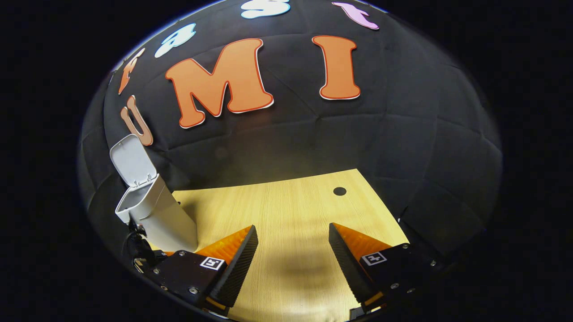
Point <350, 192> is less than 50cm from camera, true? True or false? Answer: false
Need to know if point <329, 90> is further from the camera than point <307, 157>. True or false? Answer: false
Find the depth of point <197, 112>. (in centimeters) Answer in a sentence. Answer: From the viewpoint of this photo, point <197, 112> is 49.4cm away.
How far off is point <318, 150> from whoever took this picture (centimeters)? Answer in a sentence. Answer: The distance from the camera to point <318, 150> comes out to 71.6cm.
Give an estimate of the distance between point <318, 150> and point <262, 260>. (in centimeters) Answer in a sentence. Answer: The real-world distance between point <318, 150> and point <262, 260> is approximately 61.0cm.
